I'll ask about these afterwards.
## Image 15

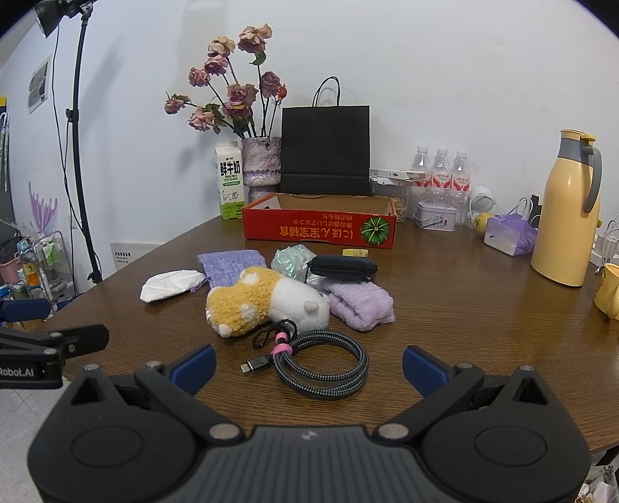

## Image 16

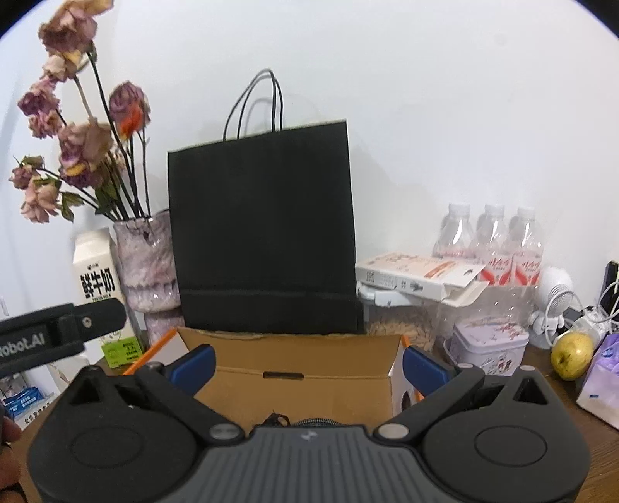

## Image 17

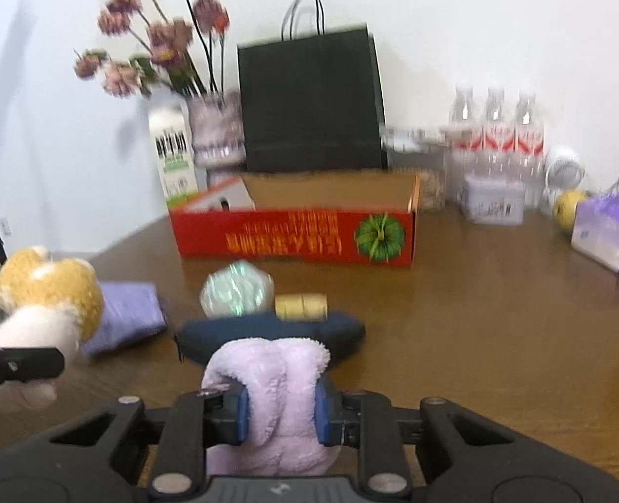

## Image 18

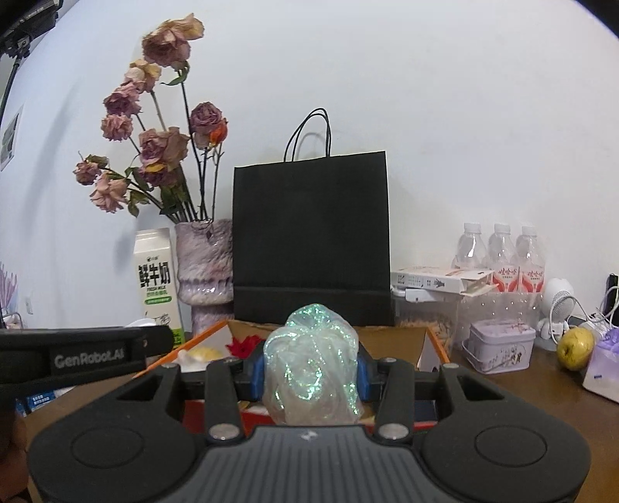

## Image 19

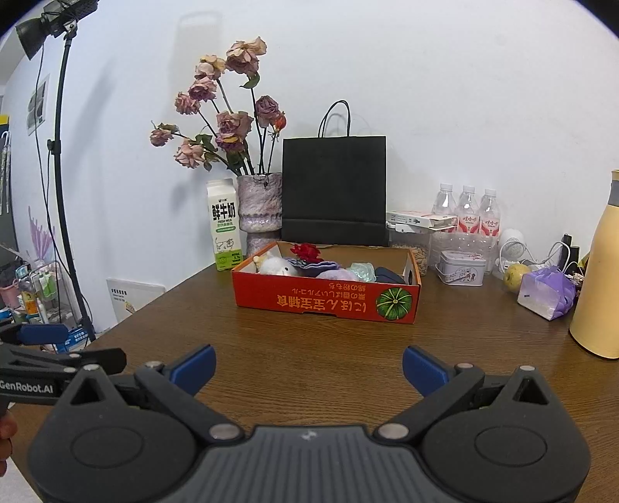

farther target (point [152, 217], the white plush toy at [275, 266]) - point [152, 217]
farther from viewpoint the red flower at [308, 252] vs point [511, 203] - point [511, 203]
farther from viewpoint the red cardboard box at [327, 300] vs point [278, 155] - point [278, 155]
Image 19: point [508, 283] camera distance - 21.4 in
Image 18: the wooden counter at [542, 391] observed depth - 11.1 in
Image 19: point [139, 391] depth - 2.9 in
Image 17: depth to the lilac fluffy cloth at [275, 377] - 4.4 in
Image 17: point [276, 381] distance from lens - 4.4 in
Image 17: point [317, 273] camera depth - 16.8 in
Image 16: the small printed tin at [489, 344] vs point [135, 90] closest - point [135, 90]
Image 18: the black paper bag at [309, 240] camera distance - 17.0 in
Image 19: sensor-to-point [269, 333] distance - 17.6 in
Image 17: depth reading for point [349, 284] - 15.6 in
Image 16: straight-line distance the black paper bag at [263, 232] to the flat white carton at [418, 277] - 7.6 in
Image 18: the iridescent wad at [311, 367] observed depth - 4.3 in
